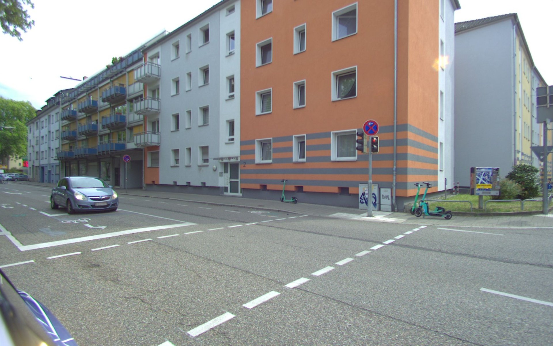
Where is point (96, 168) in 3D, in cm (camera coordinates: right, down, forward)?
(-2088, -41, 3425)

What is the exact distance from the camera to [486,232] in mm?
7709

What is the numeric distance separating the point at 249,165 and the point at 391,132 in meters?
8.36

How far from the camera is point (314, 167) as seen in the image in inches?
555

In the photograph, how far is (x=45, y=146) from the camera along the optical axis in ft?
171

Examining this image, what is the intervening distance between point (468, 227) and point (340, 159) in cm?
606

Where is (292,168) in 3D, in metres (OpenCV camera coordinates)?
(1.08, -0.16, 14.98)

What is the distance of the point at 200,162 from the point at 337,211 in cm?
1188

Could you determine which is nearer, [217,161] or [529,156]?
[217,161]

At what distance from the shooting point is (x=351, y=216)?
10.9m

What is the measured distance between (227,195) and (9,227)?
11541 millimetres

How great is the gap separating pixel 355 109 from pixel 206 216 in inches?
306

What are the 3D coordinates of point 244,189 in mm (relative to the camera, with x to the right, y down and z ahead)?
(-1681, 1052, 17590)

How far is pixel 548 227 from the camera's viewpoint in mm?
8543

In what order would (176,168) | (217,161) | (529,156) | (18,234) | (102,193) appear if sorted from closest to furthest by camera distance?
1. (18,234)
2. (102,193)
3. (217,161)
4. (176,168)
5. (529,156)

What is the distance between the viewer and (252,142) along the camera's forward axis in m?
16.9

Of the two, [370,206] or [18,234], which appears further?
[370,206]

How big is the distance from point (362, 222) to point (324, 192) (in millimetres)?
4187

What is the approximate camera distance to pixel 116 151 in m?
28.3

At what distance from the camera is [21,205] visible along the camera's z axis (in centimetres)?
1493

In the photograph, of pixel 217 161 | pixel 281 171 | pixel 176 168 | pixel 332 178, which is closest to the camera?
pixel 332 178

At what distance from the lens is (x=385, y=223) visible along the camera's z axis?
30.1 feet

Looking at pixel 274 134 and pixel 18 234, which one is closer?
pixel 18 234
